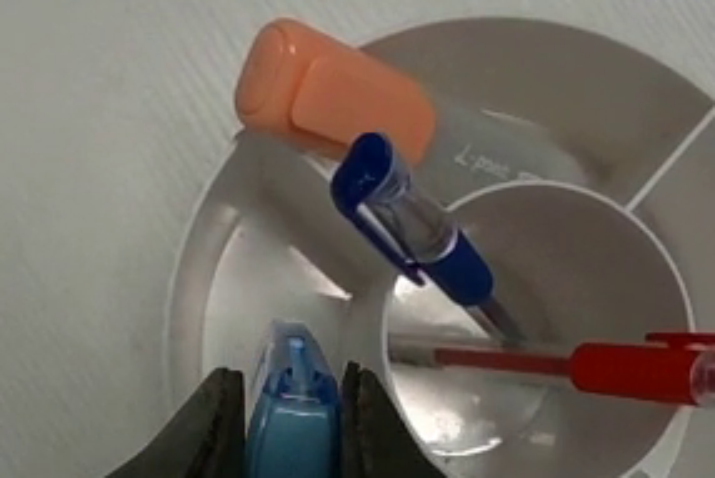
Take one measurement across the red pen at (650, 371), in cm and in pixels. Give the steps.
Actual size ≈ 1.3 cm
Edge pixels: (648, 398), (654, 333)
Size in the image = sqrt((654 - 648)^2 + (398 - 333)^2) = 65 px
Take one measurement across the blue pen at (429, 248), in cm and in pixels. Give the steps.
Actual size ≈ 1.2 cm
Edge pixels: (402, 271), (456, 227)
Size in the image = sqrt((456 - 402)^2 + (271 - 227)^2) = 70 px
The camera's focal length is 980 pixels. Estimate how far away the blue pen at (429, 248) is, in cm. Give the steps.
Depth = focal length * actual size / size in the image = 980 * 1.2 / 70 = 16.8 cm
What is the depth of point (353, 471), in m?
0.105
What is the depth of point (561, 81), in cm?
23.4
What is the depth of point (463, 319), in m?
0.233
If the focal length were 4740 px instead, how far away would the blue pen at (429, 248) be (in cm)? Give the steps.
Depth = focal length * actual size / size in the image = 4740 * 1.2 / 70 = 81.3 cm
